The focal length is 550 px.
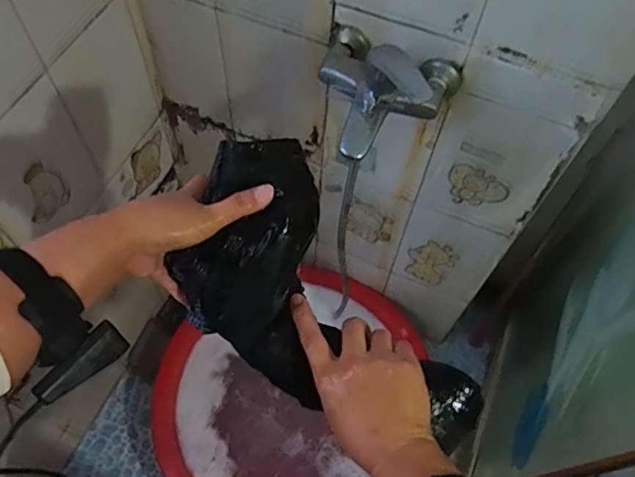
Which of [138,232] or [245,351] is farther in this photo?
[245,351]

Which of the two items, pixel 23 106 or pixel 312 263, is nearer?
pixel 23 106

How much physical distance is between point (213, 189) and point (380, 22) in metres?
0.436

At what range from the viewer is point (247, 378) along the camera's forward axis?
1.370 metres

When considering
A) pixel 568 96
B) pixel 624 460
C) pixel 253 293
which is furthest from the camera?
pixel 568 96

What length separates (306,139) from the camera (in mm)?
1070

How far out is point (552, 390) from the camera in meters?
1.039

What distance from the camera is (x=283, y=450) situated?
1323mm

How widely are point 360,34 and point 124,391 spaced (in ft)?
3.778

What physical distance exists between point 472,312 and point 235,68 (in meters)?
0.970

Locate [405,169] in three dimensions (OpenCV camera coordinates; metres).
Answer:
(0.164, -0.127, 1.026)

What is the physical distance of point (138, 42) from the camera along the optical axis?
1015 mm

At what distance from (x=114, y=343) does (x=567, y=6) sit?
24.41 inches

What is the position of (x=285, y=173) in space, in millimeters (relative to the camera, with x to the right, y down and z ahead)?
(-29, -58, 495)

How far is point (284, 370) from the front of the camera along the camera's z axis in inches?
20.26

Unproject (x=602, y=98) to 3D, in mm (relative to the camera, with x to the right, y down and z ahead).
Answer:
(379, -186, 736)

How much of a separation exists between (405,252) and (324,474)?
554 millimetres

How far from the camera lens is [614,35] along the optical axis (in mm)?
660

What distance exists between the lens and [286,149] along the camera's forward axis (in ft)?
1.646

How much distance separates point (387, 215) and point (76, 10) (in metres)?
0.684

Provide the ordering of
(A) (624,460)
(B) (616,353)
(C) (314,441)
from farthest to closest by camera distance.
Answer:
(C) (314,441)
(B) (616,353)
(A) (624,460)

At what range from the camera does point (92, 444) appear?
4.687ft

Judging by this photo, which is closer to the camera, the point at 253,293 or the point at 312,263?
the point at 253,293
